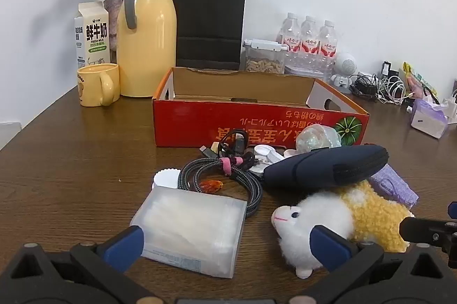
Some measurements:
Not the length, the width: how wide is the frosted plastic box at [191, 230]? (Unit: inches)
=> 3.3 inches
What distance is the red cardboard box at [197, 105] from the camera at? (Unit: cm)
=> 33.4 centimetres
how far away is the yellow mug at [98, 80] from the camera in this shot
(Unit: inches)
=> 18.3 inches
